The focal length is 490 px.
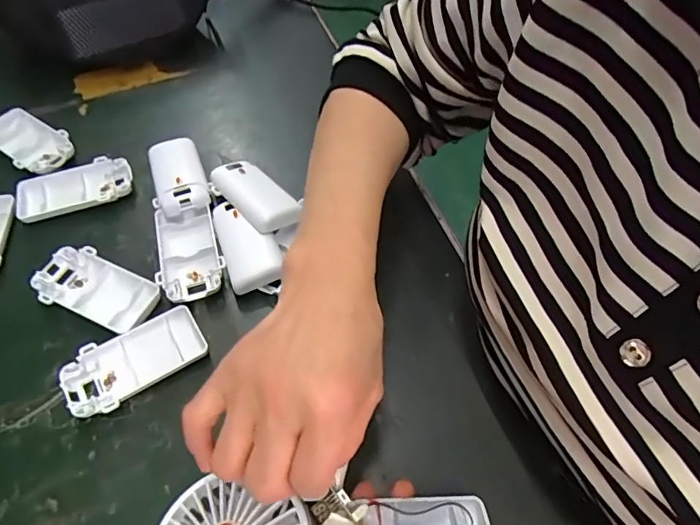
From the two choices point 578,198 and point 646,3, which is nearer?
point 646,3

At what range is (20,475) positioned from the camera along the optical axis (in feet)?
1.033

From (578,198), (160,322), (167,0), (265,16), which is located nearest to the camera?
(578,198)

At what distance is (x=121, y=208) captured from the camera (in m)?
0.439

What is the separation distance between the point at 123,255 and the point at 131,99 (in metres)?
0.222

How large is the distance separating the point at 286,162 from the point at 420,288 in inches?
7.26

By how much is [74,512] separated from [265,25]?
1.770 feet

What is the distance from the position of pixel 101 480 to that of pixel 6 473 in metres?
0.062

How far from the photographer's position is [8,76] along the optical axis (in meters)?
0.553

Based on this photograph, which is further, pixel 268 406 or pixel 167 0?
pixel 167 0

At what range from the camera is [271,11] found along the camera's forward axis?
2.031 feet

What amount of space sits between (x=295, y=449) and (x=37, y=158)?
0.405 metres

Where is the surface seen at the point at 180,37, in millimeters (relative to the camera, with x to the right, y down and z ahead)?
(-190, -252, 550)

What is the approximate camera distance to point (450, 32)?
0.293 meters

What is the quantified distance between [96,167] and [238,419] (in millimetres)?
326

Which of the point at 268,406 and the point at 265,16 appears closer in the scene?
the point at 268,406

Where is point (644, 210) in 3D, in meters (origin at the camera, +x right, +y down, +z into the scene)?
(0.124, -0.022, 0.207)

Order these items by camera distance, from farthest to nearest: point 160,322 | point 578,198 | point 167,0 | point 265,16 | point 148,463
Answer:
point 265,16, point 167,0, point 160,322, point 148,463, point 578,198

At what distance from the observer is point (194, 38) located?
563 mm

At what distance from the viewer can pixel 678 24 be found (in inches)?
7.44

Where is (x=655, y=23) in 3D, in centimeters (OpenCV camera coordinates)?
(12.1, -9.5, 19.5)

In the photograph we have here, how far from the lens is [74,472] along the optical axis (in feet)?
1.038

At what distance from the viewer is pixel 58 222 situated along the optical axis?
16.76 inches
